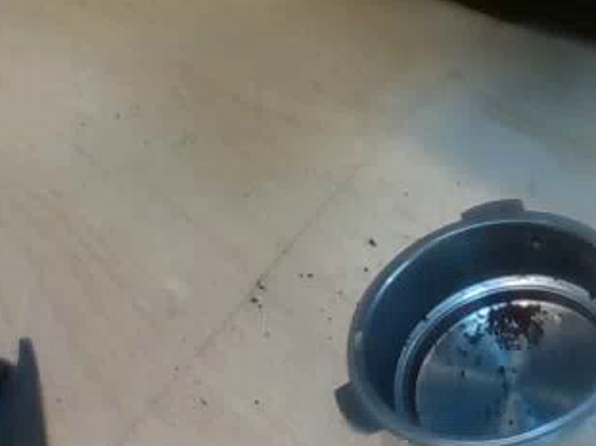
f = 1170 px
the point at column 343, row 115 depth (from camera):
13.4 in
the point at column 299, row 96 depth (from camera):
13.7 in
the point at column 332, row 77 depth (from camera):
13.8 in
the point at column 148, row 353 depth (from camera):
11.6 in
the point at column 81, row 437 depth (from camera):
11.0 in
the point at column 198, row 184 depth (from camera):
13.0 in
